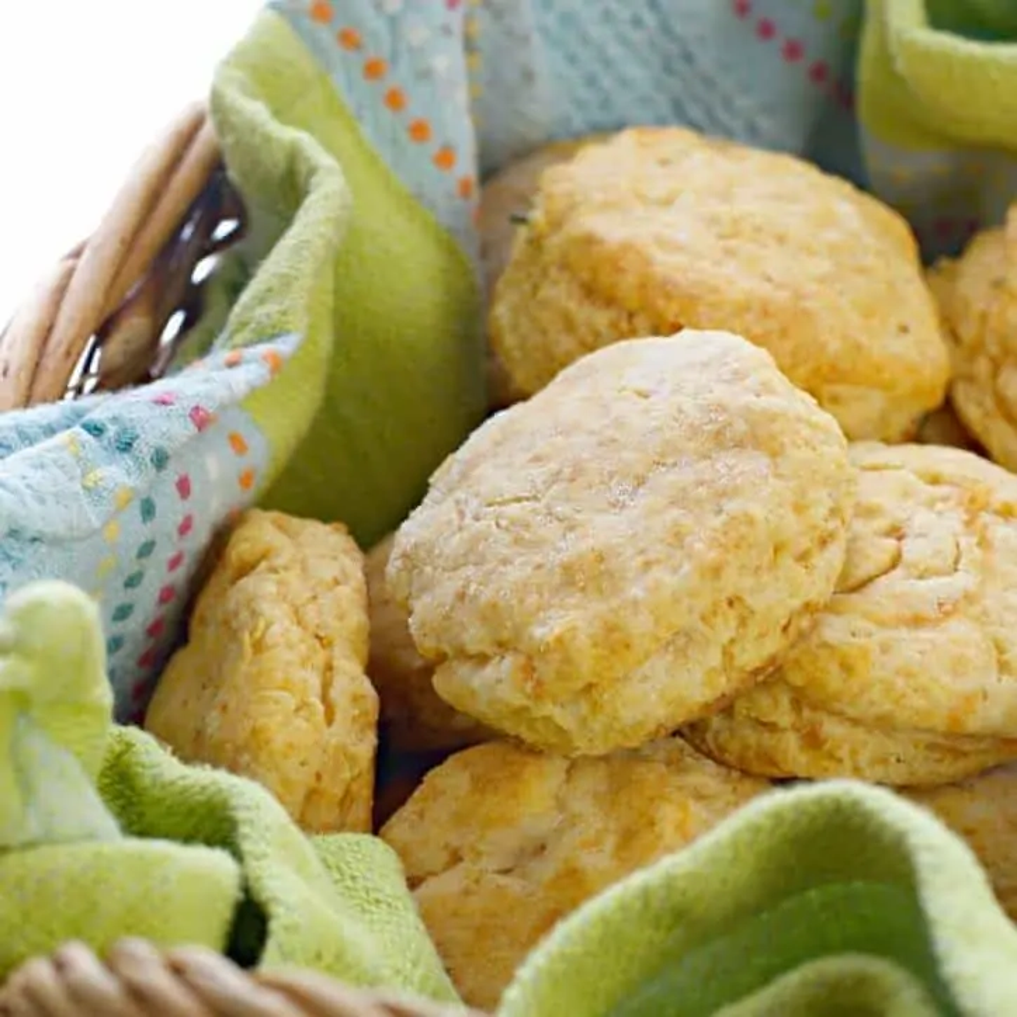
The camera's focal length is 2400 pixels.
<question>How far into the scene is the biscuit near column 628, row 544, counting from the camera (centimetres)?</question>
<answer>Approximately 31.8 centimetres</answer>
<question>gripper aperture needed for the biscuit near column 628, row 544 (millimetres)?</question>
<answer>Approximately 63 millimetres</answer>
